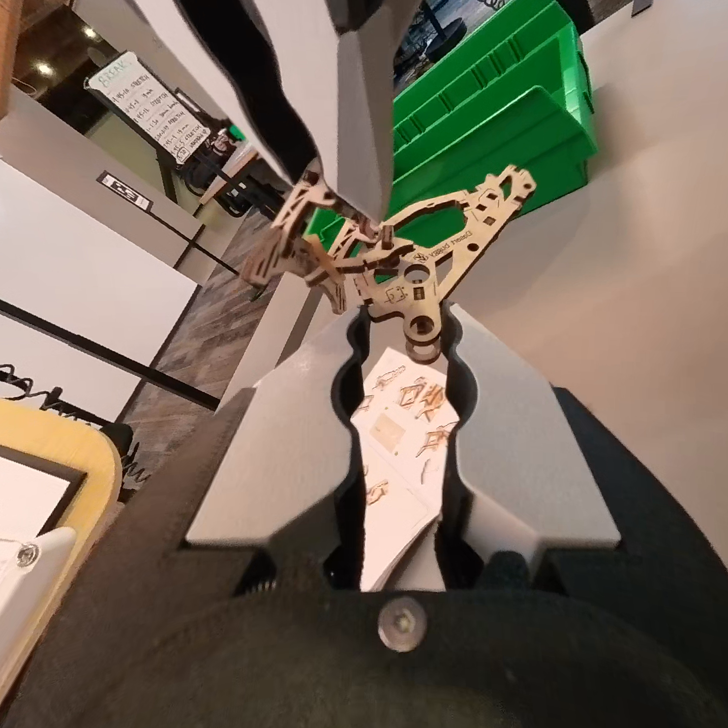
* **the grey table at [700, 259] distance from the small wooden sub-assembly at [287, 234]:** 0.248 m.
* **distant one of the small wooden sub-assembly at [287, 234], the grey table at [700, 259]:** The grey table.
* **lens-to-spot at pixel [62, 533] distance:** 0.268 m.
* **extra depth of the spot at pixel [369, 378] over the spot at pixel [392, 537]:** 0.131 m.
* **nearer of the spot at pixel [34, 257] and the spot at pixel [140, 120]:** The spot at pixel [140, 120].
